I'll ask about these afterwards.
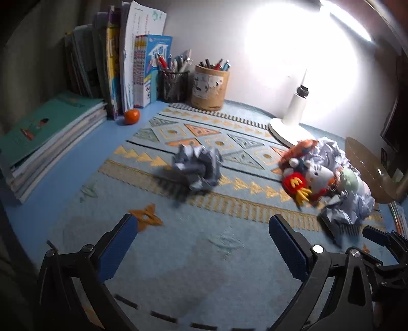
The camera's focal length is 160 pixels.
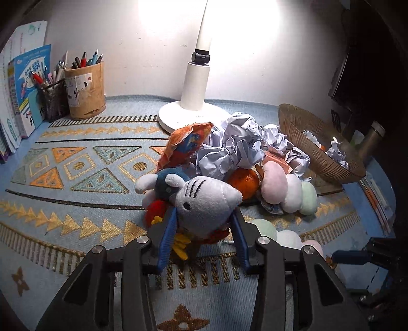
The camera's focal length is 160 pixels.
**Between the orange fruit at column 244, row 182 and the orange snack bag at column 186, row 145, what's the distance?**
approximately 76 millimetres

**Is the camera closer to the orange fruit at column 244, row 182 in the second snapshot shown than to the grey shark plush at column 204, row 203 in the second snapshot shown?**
no

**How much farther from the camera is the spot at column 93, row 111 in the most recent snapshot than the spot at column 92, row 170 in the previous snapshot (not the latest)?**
52 millimetres

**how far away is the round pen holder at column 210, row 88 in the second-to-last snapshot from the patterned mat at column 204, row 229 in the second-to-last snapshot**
approximately 337 millimetres

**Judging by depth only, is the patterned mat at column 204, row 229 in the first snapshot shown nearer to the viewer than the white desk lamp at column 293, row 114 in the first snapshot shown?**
yes

